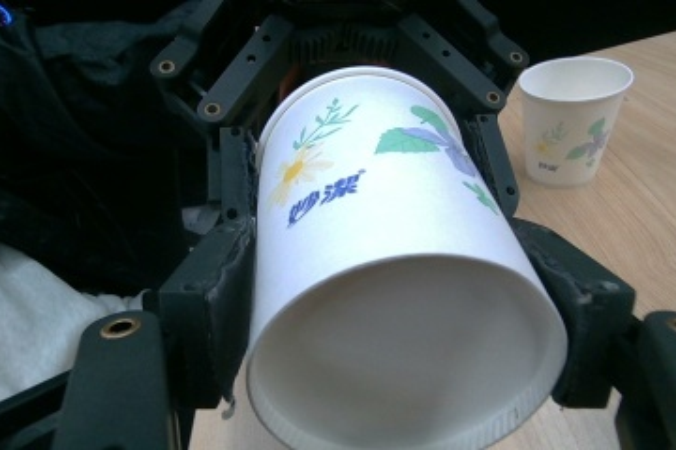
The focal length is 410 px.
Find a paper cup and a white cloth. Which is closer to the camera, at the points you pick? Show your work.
Paper cup: at (406, 355), depth ≈ 7.0 cm
White cloth: at (19, 315), depth ≈ 25.9 cm
Comparison: 7.0 < 25.9
Closer to the camera: paper cup
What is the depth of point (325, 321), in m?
0.07
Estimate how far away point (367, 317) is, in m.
0.07
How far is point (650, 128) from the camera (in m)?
0.36
